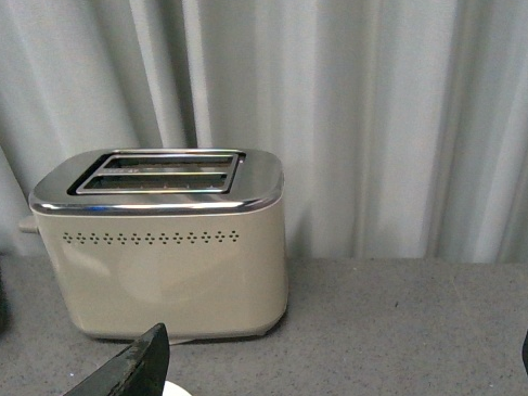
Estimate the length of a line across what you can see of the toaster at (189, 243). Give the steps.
Physical size ~ 23.6 cm
Edges: (45, 247), (284, 242)
Apparent size = sqrt((284 - 45)**2 + (247 - 242)**2) = 239 px
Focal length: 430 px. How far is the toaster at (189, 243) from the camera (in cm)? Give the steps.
Distance = focal length * physical size / apparent size = 430 * 23.6 / 239 = 42.5 cm
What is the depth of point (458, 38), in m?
0.494
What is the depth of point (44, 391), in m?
0.437
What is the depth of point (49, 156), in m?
0.599
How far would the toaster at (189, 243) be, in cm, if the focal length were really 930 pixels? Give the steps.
Distance = focal length * physical size / apparent size = 930 * 23.6 / 239 = 91.8 cm
